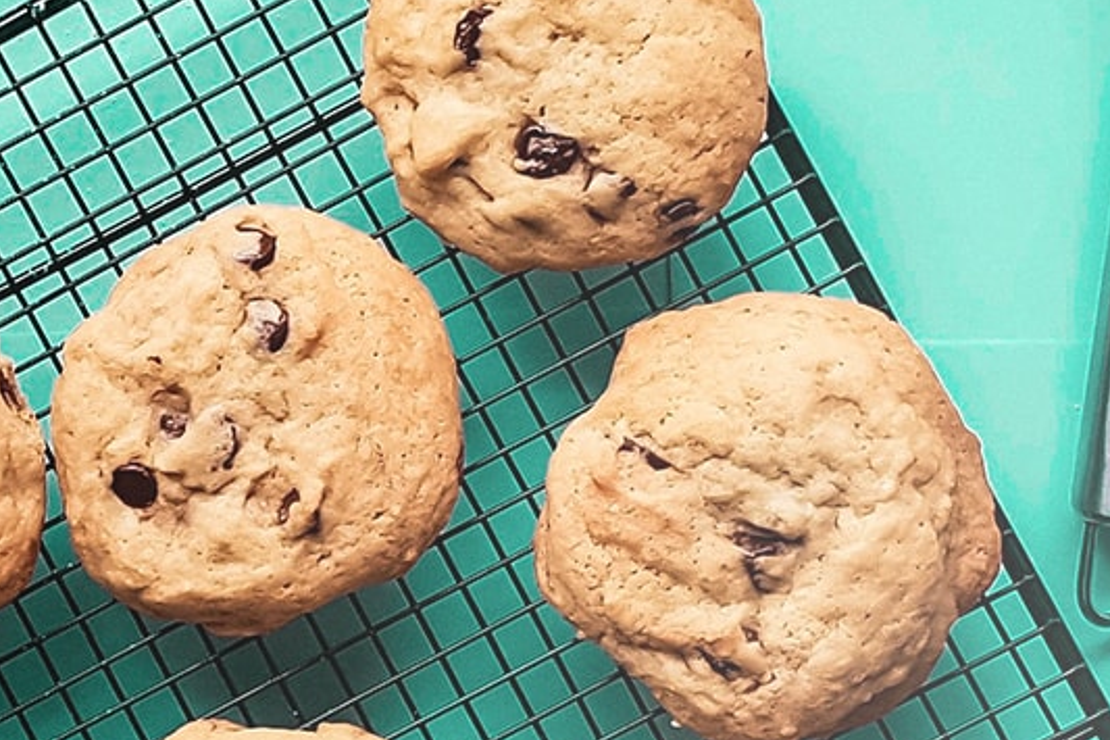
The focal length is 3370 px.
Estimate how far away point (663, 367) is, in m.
0.63
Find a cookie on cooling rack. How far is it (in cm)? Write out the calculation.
Pixel: (767, 518)
Opposite edges: (571, 428), (965, 609)
Size in pixels = √((965 - 571)² + (609 - 428)²) = 434 px
True size ≈ 8.0 cm
Distance = focal length · true size / size in pixels = 3370 · 8.0 / 434 = 62.1 cm
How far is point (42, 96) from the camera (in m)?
0.69
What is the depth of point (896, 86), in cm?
69.6
